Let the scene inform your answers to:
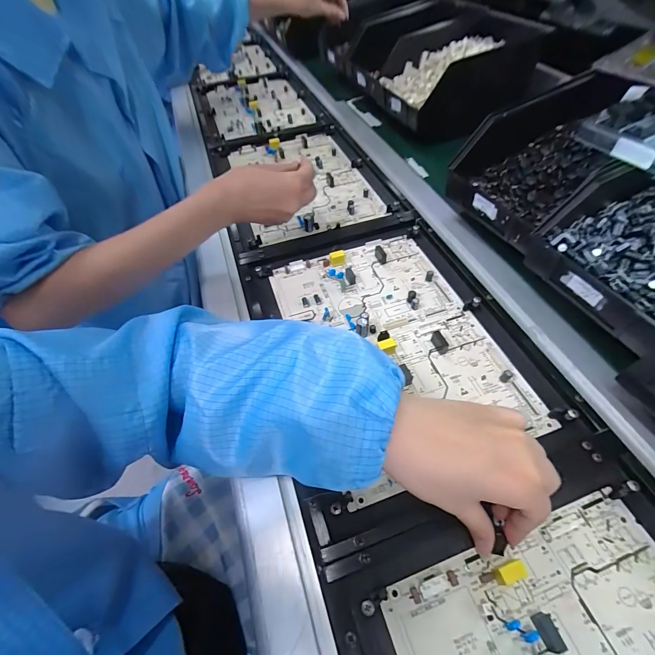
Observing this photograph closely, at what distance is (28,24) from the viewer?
0.289 meters

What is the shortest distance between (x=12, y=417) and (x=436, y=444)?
0.260m

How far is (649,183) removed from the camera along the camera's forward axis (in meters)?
0.330

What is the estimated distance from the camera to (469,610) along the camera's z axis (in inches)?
8.76

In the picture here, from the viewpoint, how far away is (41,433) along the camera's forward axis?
21.8 cm

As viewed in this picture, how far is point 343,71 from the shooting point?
74.8 centimetres

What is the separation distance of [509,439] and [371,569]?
135 mm

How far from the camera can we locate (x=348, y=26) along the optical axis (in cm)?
71.9

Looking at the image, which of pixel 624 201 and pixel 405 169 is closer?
pixel 624 201

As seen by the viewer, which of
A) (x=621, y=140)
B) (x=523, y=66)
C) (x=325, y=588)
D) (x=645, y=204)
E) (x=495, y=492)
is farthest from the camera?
(x=523, y=66)

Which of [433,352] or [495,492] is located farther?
[433,352]

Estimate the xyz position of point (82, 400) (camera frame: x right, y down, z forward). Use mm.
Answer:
(-165, 49, 224)

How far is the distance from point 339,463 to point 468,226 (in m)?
0.379

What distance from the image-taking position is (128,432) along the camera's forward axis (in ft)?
0.776

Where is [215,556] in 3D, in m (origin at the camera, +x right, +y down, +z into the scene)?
(-0.135, 0.275, 0.400)

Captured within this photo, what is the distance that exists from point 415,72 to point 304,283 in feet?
1.541

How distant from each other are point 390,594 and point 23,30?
1.768 ft

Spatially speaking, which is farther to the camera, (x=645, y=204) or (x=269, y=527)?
(x=645, y=204)

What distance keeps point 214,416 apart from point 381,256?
0.295m

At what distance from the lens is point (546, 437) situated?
0.289 m

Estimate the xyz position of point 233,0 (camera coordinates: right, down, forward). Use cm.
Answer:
(-16.7, -58.2, 59.1)

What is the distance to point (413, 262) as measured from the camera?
0.428 m

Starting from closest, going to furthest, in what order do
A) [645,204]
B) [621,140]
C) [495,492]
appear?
[495,492] < [621,140] < [645,204]
